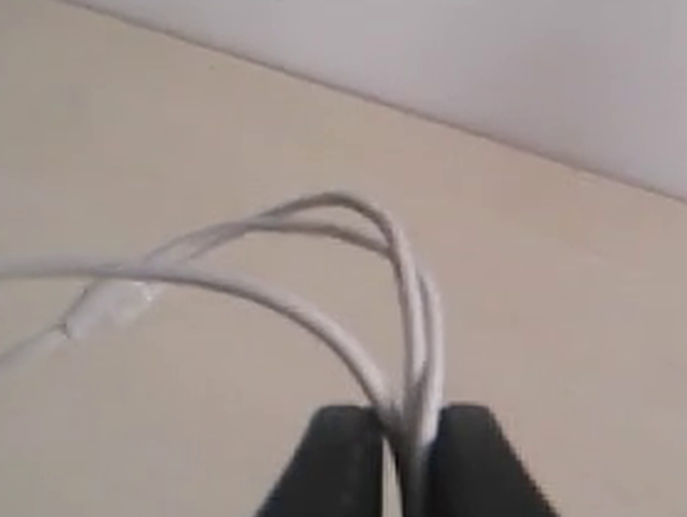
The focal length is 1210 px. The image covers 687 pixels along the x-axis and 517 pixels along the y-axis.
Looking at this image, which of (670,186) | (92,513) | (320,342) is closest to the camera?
(92,513)

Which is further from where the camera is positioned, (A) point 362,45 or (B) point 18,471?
(A) point 362,45

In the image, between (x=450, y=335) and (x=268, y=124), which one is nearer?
(x=450, y=335)

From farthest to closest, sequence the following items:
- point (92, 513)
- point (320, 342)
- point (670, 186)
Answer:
point (670, 186) > point (320, 342) > point (92, 513)

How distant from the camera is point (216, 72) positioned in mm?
613

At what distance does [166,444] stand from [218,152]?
0.162 meters

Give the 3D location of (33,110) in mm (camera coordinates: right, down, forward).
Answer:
(-148, -71, 586)

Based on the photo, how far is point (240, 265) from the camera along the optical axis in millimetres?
526

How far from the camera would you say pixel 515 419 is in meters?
0.479

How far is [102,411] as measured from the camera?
470mm

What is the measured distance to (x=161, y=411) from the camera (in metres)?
0.472

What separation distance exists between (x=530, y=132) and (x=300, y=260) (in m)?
0.133

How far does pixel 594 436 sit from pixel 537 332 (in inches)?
2.10

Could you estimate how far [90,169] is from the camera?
559 mm

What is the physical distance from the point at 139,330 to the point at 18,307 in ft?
0.164

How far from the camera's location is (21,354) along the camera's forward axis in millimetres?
485

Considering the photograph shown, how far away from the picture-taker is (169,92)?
1.970 feet

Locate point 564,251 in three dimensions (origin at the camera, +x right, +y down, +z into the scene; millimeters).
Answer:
(99, -3, 543)

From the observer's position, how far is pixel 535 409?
1.585 feet

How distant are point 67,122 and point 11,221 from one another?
0.067 m

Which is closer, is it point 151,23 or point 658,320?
point 658,320

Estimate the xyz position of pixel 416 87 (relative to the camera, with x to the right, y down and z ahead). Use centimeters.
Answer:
(3.5, -8.3, 58.5)

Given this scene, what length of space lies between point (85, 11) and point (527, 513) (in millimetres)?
585
